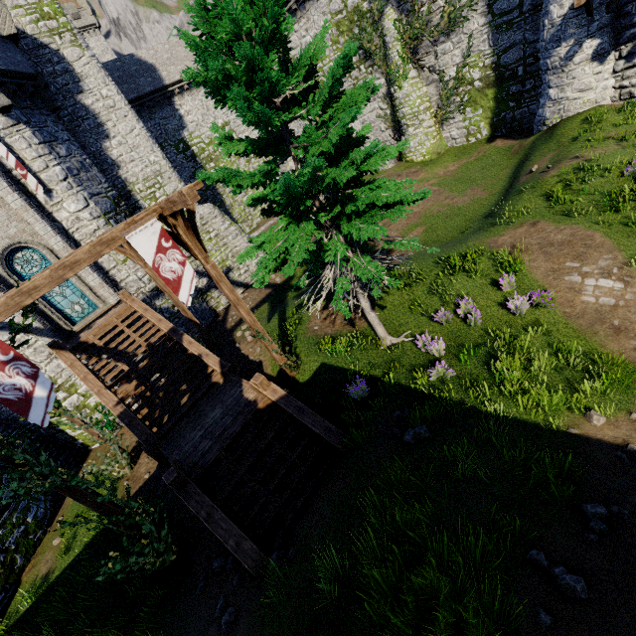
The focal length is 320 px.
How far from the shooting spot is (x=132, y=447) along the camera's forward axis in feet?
47.9

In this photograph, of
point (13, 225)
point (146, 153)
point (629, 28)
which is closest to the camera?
point (13, 225)

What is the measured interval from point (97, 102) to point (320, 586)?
23139 millimetres

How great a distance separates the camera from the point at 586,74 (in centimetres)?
1501

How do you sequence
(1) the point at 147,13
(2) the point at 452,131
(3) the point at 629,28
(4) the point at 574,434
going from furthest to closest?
(1) the point at 147,13, (2) the point at 452,131, (3) the point at 629,28, (4) the point at 574,434

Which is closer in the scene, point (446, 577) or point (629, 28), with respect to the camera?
point (446, 577)

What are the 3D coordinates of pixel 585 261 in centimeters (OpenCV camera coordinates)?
(804, -169, 955)

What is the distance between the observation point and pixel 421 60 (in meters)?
21.1

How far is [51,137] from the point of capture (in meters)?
14.1

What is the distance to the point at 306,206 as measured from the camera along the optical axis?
7.57 m

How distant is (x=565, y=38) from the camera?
14578 millimetres

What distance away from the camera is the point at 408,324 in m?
11.2

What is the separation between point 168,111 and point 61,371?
76.7ft

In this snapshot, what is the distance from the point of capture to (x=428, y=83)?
870 inches

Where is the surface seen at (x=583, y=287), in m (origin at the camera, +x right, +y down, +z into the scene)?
(7.60, -0.87, 9.09)

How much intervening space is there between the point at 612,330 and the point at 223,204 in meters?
29.8

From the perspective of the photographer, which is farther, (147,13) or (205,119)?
(147,13)

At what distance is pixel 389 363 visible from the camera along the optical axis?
9.90 meters

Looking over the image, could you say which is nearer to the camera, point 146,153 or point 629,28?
point 629,28

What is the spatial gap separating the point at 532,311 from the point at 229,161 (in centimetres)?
3008

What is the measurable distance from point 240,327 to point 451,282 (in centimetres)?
1028

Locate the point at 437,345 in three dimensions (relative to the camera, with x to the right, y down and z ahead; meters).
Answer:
(3.54, 0.81, 9.39)

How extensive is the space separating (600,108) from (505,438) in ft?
58.1
